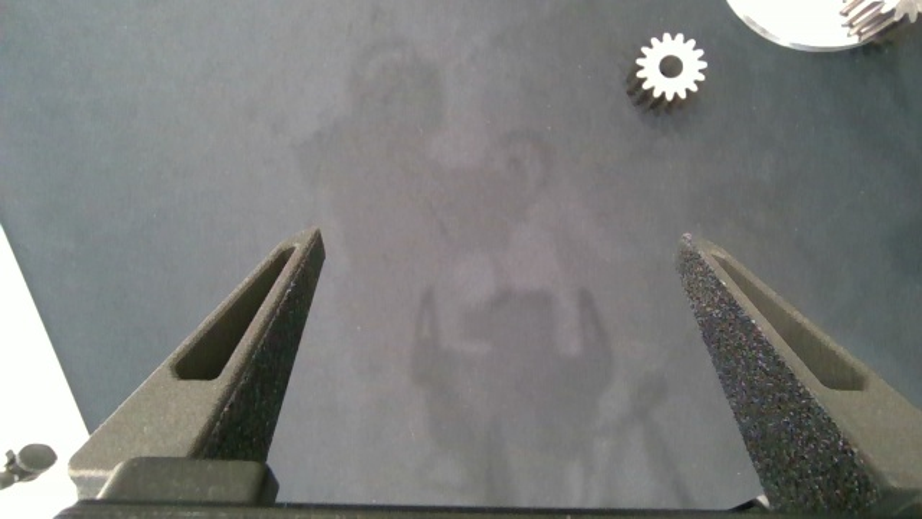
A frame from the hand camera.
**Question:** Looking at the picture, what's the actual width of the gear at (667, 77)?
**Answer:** 1.5 inches

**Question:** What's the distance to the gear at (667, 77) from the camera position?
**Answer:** 11.9 inches

